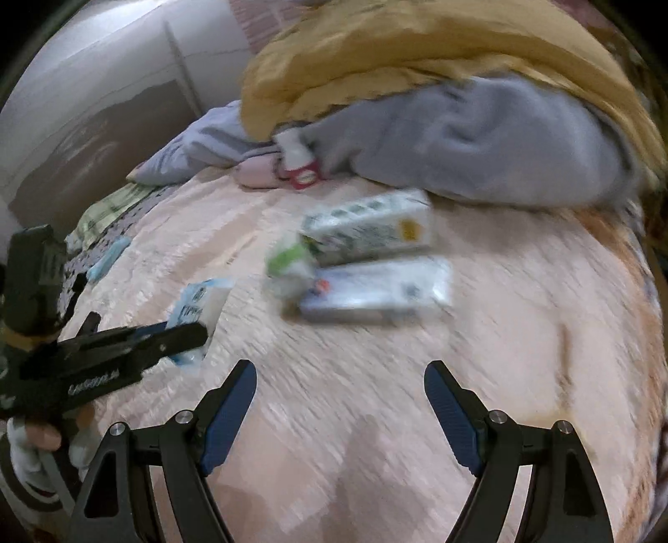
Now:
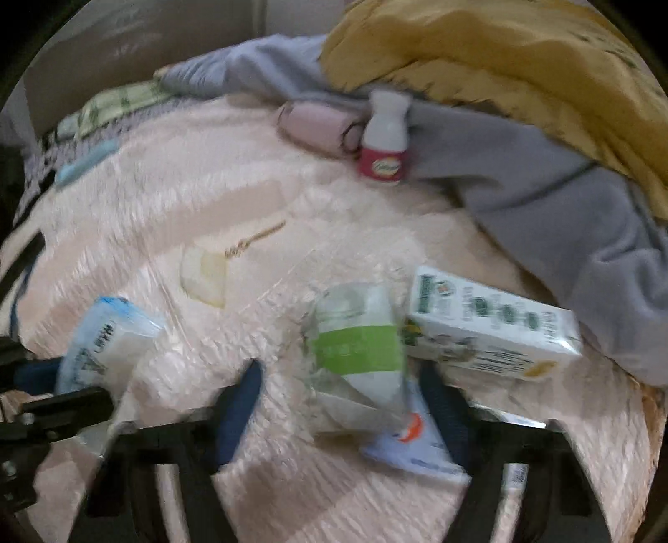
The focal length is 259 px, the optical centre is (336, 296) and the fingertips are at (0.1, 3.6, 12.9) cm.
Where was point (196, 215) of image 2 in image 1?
[203, 249]
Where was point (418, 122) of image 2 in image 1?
[311, 139]
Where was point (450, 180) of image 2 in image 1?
[344, 163]
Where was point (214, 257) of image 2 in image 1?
[220, 268]
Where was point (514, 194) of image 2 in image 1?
[372, 146]
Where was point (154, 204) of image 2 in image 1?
[175, 257]
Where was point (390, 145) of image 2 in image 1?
[302, 162]
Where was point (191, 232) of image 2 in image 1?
[202, 260]
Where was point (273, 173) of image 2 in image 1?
[239, 210]
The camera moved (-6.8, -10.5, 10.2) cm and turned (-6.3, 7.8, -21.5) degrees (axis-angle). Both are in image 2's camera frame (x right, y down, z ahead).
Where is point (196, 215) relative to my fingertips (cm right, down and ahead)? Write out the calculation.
In image 1: (203, 249)
Lens distortion: too large to triangulate
Depth ≈ 19.6 cm
Right of the camera ≈ -12.3 cm
Down from the camera ≈ -7.2 cm
From the fingertips = (right, down, depth) - fingertips = (-12.3, -7.2, 19.6) - (0.1, 3.6, 12.9) = (-12.4, -10.8, 6.7) cm
Between the fingers? no
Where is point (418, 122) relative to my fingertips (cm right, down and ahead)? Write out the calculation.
In image 1: (311, 139)
Lens distortion: too large to triangulate
Depth ≈ 20.6 cm
Right of the camera ≈ 8.3 cm
Down from the camera ≈ -17.5 cm
From the fingertips = (right, down, depth) - fingertips = (8.3, -17.5, 20.6) - (0.1, 3.6, 12.9) = (8.2, -21.1, 7.7) cm
Between the fingers? no
